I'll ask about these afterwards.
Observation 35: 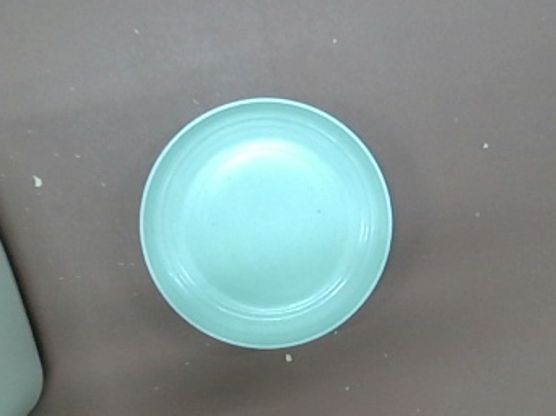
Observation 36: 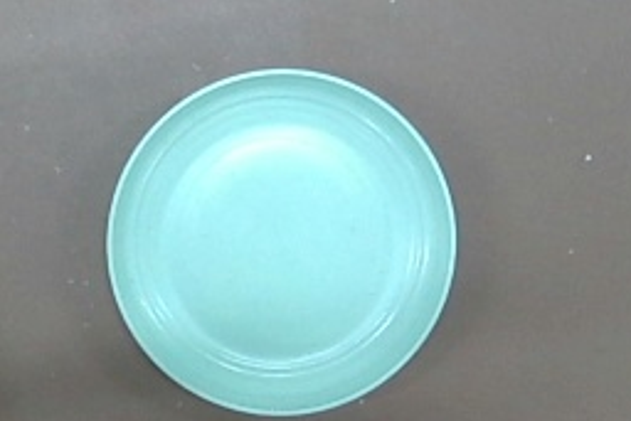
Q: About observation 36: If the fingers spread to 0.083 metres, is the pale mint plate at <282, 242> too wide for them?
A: Yep.
